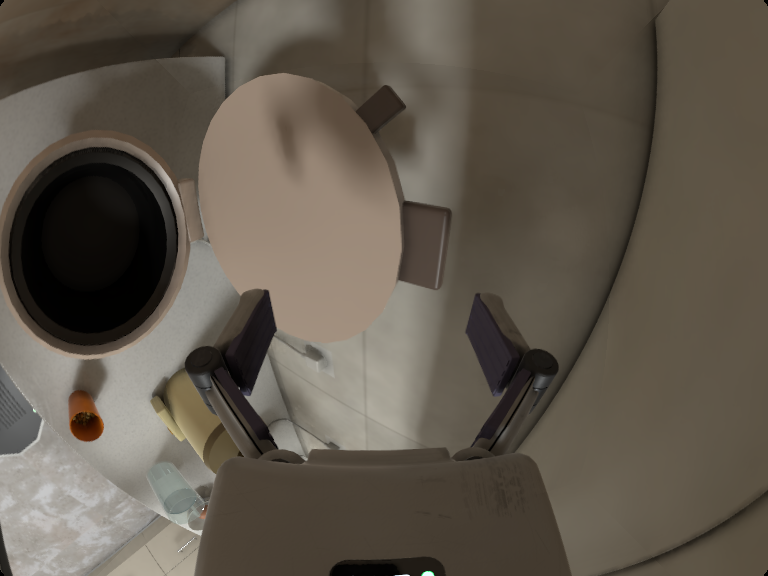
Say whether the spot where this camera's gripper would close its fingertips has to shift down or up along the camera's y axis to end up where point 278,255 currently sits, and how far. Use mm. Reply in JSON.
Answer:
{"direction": "up", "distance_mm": 41}

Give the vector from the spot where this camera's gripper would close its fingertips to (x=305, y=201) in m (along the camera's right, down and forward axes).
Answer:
(-0.055, -0.078, 0.074)

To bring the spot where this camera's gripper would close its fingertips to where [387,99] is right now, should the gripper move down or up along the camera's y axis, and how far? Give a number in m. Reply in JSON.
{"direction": "up", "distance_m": 0.124}

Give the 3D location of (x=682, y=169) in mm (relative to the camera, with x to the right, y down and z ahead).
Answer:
(189, -75, 99)

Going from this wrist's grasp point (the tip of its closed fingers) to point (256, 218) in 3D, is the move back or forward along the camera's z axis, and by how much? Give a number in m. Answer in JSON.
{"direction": "forward", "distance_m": 0.110}

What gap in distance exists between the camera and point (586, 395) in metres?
0.201

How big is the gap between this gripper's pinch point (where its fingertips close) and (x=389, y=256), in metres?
0.071

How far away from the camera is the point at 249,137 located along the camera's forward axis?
205 mm

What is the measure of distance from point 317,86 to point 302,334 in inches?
9.19

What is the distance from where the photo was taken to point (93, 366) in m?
0.304

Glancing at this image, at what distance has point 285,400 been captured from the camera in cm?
82.6

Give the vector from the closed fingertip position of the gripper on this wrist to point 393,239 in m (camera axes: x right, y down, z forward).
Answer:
(0.012, -0.044, 0.055)

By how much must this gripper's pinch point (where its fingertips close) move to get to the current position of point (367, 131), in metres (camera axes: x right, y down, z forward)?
(-0.005, -0.109, 0.026)

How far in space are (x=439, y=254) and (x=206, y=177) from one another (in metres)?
0.261

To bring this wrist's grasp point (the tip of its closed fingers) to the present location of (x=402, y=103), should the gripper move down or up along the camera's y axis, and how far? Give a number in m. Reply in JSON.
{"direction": "up", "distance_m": 0.121}

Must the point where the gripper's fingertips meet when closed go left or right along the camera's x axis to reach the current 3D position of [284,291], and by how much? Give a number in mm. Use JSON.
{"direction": "left", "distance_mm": 93}

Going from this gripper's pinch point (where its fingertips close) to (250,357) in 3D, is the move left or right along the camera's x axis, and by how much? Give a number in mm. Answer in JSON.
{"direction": "left", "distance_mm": 47}

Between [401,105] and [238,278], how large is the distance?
10.27 inches

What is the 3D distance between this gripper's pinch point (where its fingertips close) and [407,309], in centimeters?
25.5

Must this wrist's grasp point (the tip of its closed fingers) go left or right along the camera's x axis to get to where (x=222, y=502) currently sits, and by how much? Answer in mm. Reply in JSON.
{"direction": "left", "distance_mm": 25}
